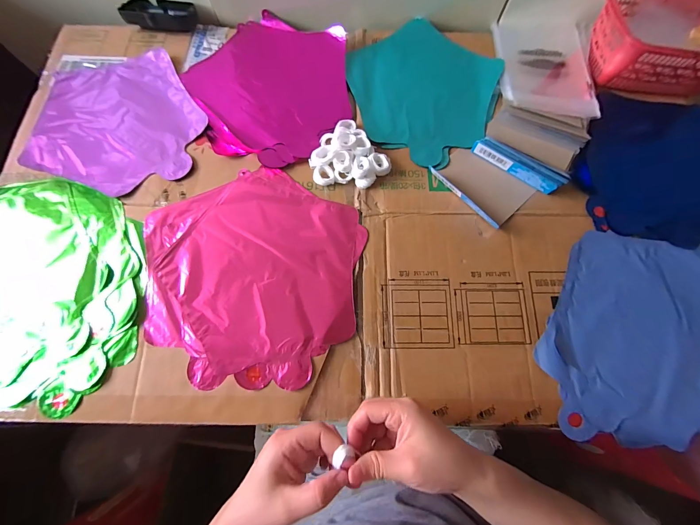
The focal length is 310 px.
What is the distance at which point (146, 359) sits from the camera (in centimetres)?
34.3

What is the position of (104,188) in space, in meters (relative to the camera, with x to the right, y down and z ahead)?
(-0.319, -0.096, 0.397)

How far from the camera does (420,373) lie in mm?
347

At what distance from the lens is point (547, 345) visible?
0.354m

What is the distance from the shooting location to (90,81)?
458mm

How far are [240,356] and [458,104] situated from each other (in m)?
0.453

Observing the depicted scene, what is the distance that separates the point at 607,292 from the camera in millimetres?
374

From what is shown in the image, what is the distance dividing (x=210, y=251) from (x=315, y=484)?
0.892 feet

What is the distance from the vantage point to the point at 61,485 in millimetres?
951

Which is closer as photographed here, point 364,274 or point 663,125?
point 364,274

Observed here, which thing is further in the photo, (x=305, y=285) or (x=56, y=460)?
(x=56, y=460)

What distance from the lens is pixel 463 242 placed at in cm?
38.5

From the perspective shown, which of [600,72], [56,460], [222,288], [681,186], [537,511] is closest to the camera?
[537,511]

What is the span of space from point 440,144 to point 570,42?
0.989 feet

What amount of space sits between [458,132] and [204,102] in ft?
1.203

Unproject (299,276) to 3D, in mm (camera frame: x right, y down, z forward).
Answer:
(-60, 17, 367)

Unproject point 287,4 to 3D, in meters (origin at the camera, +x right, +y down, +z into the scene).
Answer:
(-0.122, -0.501, 0.592)

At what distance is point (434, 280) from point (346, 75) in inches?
13.10

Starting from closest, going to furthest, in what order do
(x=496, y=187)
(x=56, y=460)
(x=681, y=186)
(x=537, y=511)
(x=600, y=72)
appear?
1. (x=537, y=511)
2. (x=496, y=187)
3. (x=600, y=72)
4. (x=681, y=186)
5. (x=56, y=460)

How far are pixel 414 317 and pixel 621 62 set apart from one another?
0.469 m

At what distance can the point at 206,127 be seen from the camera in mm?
426

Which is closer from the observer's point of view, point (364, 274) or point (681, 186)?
point (364, 274)

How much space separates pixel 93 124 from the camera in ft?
1.440
